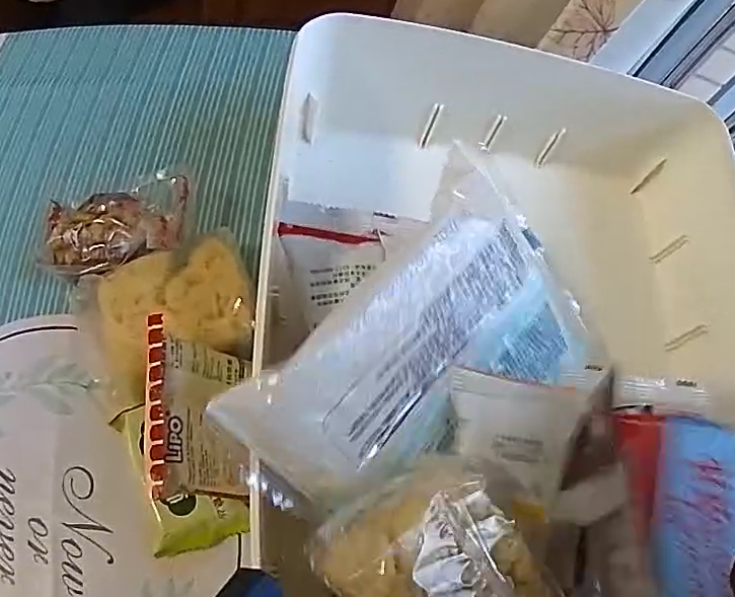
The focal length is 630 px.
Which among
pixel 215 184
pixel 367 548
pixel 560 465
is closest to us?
pixel 367 548

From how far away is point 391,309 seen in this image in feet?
0.681

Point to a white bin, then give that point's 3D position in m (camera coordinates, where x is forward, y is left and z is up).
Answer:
(626, 159), at (0.369, -0.159, 0.093)

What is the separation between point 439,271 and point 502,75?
0.512 feet

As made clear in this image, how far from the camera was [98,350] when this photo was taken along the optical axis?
29.0 centimetres

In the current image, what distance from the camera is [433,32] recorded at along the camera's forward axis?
0.962 feet

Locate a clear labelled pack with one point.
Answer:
(423,342)

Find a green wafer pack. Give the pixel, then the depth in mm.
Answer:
(193, 530), 250 mm

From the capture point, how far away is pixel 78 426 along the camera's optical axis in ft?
0.899

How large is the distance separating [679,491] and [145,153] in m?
0.319

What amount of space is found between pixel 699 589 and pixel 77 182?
35.6 cm

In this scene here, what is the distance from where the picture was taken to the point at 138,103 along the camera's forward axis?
352mm

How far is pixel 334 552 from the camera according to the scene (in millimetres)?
190

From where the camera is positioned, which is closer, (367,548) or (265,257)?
(367,548)

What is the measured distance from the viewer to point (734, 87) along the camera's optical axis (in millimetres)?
577

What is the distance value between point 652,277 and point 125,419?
310mm

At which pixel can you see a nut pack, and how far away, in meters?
[114,225], 0.286 meters

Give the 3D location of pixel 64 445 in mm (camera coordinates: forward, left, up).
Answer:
(269, 149, -61)

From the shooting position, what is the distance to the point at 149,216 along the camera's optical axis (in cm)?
28.8

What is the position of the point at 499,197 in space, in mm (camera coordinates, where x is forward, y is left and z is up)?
(234, -49, 39)

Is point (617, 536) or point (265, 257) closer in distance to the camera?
point (617, 536)
